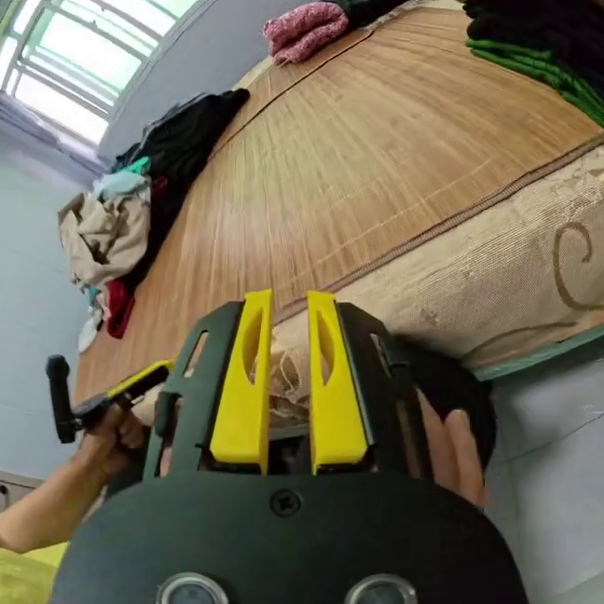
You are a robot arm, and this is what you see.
Operator: Going by depth from the camera, is the point at (413, 98) the nearer one relative to the point at (387, 274)? Return a boolean.
Robot: false
Operator: What's the depth to the point at (97, 165) in cm?
Robot: 211.8
Operator: So is the point at (407, 98) further from the camera than 15cm, would you say? Return a boolean.
Robot: true
